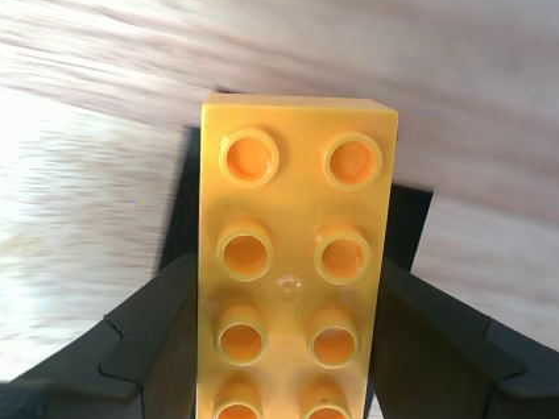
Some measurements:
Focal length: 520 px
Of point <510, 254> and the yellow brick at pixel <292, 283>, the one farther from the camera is point <510, 254>.
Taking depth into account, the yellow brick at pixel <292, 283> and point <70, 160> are 8.3 centimeters apart.
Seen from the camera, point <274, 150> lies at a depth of 8.3 centimeters.
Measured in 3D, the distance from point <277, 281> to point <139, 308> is 2.5 centimeters.
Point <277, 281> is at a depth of 9.1 centimeters.
